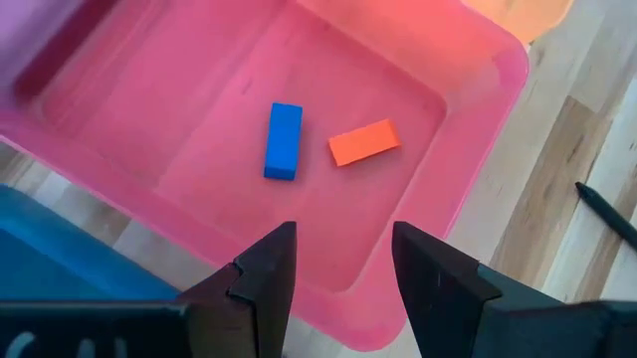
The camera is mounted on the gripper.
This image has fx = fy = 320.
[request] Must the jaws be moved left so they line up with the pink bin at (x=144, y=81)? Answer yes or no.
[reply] Yes.
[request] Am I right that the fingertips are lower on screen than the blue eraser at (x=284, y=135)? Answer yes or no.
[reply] Yes.
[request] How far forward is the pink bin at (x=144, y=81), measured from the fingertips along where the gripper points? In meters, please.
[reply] 0.126 meters forward.
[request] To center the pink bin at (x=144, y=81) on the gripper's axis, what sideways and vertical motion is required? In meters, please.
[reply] You'd move 0.127 meters to the left and 0.046 meters up.
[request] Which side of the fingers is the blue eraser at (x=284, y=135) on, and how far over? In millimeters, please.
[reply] It's 34 millimeters to the left.
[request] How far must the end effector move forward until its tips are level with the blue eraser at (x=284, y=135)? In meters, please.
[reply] It's 0.111 meters.
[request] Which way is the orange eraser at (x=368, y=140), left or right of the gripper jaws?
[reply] I'm going with right.
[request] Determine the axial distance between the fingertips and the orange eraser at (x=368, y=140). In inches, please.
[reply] 4.6 inches or so.
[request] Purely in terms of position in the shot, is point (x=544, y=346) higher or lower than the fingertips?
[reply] Point (x=544, y=346) is lower in the shot.
